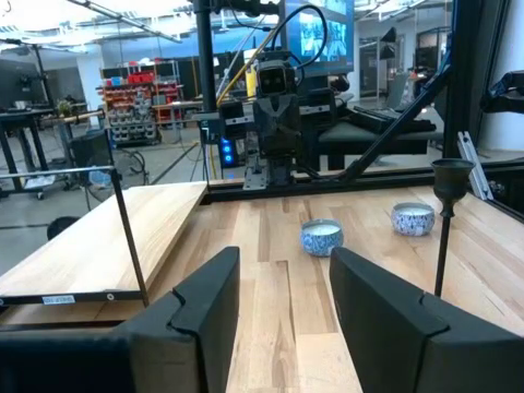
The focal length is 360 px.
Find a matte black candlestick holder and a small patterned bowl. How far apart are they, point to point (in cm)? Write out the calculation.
Matte black candlestick holder: at (453, 168), depth: about 26.1 cm
Small patterned bowl: at (412, 214), depth: about 42.4 cm
Gap in the image plane: about 5.9 cm
Depth gap = 42.4 - 26.1 = 16.3 cm
Straight-line distance = sqrt(gap in the image plane^2 + depth gap^2) = sqrt(5.9^2 + 16.3^2) = 17.3 cm
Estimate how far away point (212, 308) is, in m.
0.067
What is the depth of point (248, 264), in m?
0.401
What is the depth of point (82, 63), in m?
3.482
